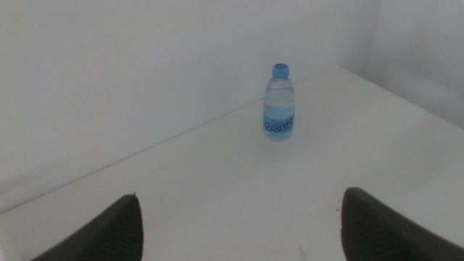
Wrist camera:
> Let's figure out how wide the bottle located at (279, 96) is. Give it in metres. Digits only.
0.061
